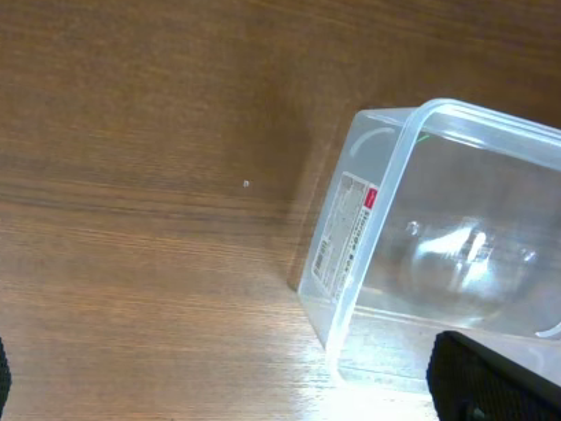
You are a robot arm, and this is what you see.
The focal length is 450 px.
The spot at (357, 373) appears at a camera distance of 420 millimeters.
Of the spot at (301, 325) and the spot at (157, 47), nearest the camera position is the spot at (157, 47).
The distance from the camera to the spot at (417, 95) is 362 millimeters.
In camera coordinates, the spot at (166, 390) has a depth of 369 millimeters.
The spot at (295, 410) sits 412 millimeters from the camera.
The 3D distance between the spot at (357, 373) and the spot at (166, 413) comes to 174 millimeters.
